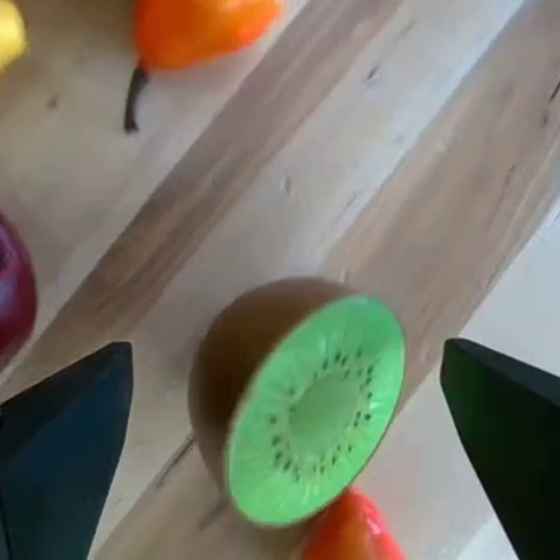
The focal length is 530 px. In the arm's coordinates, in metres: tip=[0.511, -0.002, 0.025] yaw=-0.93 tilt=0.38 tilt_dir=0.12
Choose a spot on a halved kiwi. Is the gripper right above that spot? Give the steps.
Halved kiwi: at (300, 400)
Spot straight below the gripper: (299, 358)
Error right in the image: about -0.003 m
Error up in the image: about -0.007 m
Image right, in the arm's axes = (cos(yaw), sin(yaw)) = (cos(-0.93), sin(-0.93)) = (0.598, -0.802)
Image up, in the arm's axes = (-sin(yaw), cos(yaw)) = (0.802, 0.598)
Move = error right * image right + error up * image up = -0.003 * (0.598, -0.802) + (-0.007) * (0.802, 0.598) = (-0.007, -0.002) m
Goal = tip + move = (0.511, -0.002) + (-0.007, -0.002) = (0.504, -0.004) m
Distance to move = sqrt((-0.007)^2 + (-0.002)^2) = 0.007 m
Lined up (within 0.02 m)? 0.007 < 0.02, so yes
